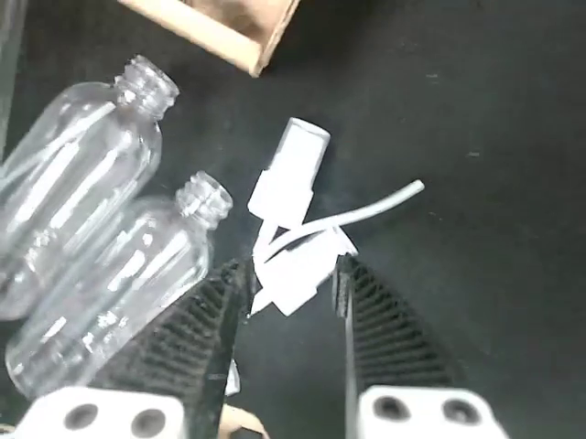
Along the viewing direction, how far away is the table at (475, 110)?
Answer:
18.2cm.
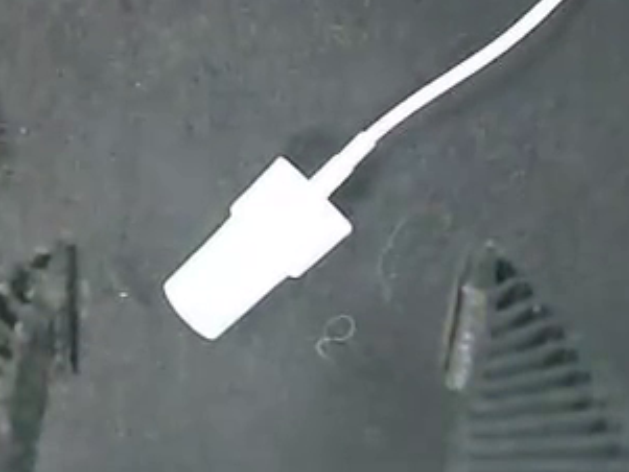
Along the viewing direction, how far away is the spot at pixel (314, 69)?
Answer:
21.9cm.
